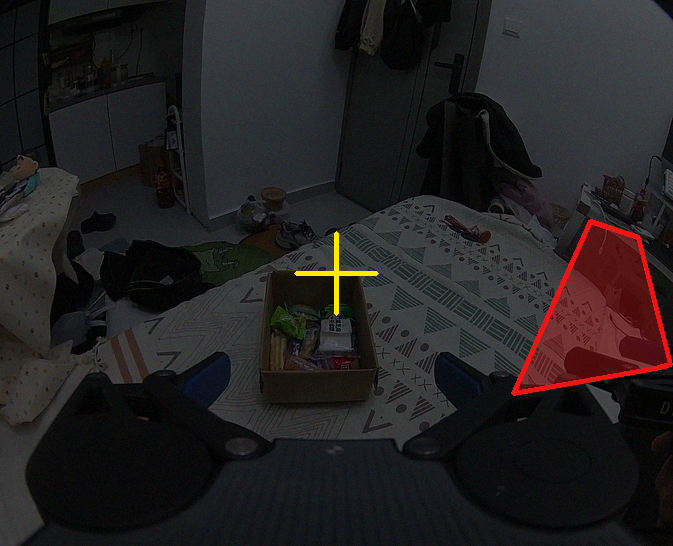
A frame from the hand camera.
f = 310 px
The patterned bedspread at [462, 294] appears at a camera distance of 666 mm.
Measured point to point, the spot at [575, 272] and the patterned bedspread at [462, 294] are 483 mm apart.
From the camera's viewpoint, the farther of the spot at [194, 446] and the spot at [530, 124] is the spot at [530, 124].
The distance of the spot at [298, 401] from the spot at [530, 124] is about 1396 mm.
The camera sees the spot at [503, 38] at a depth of 923 mm.
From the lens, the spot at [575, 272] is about 770 mm away.
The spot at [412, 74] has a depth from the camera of 1343 mm.
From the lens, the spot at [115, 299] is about 926 mm away.
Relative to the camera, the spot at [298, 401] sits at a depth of 423 mm.
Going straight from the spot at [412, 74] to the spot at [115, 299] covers 1706 mm.
